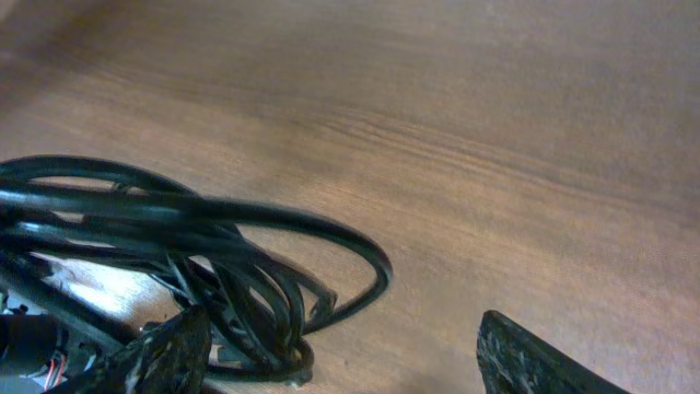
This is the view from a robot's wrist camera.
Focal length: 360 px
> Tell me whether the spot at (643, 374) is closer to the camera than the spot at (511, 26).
yes
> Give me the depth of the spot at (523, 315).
about 33.0 centimetres
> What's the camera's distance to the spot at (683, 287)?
about 30.9 centimetres
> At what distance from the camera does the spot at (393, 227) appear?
about 38.7 centimetres
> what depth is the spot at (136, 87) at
about 55.5 centimetres
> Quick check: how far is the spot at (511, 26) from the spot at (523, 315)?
about 33.9 centimetres
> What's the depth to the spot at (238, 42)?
about 53.5 centimetres
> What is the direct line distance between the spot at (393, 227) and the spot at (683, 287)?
about 26.1 centimetres
